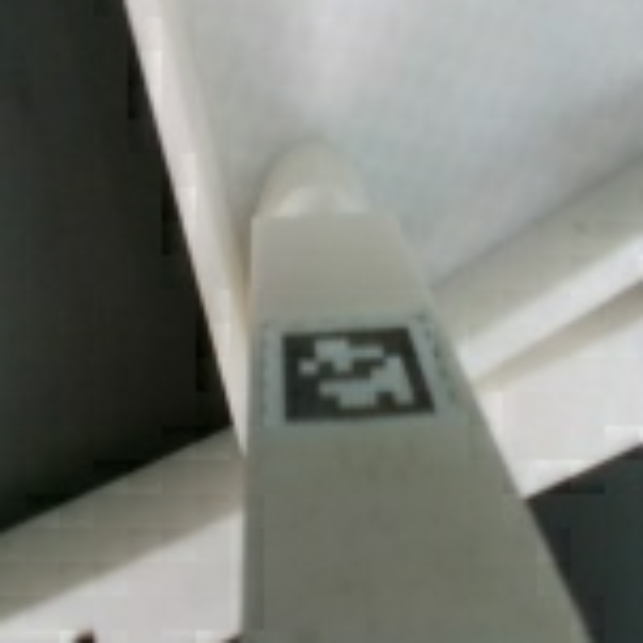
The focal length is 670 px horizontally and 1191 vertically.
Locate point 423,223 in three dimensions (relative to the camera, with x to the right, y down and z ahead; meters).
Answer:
(0.029, -0.016, 0.191)

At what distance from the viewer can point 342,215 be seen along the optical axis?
145mm

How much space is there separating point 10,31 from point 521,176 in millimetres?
137

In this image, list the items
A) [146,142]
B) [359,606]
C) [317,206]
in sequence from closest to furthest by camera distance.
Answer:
[359,606]
[317,206]
[146,142]

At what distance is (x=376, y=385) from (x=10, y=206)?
12.8 cm

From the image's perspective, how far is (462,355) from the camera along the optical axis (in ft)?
0.558

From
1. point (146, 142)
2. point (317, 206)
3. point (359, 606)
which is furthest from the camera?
point (146, 142)

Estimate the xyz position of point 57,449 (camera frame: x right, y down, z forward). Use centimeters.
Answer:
(-7.6, 2.1, 19.7)

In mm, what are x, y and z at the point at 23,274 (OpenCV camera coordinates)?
(-81, -7, 185)

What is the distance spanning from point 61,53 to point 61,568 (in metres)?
0.076

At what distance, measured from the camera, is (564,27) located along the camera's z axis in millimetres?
182

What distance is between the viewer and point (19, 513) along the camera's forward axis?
200mm

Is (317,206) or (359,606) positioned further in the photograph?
(317,206)

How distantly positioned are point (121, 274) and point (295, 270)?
0.268 ft

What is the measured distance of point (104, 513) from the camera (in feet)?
0.629

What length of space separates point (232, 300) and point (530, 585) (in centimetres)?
10.9

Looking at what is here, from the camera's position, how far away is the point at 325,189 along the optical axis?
6.36 inches

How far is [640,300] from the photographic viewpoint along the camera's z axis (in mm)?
173

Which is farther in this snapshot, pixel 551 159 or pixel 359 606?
pixel 551 159

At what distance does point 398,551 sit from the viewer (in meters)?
0.068

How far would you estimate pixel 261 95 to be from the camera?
7.09 inches

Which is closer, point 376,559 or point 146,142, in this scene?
point 376,559

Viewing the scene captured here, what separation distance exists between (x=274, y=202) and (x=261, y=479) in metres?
0.093
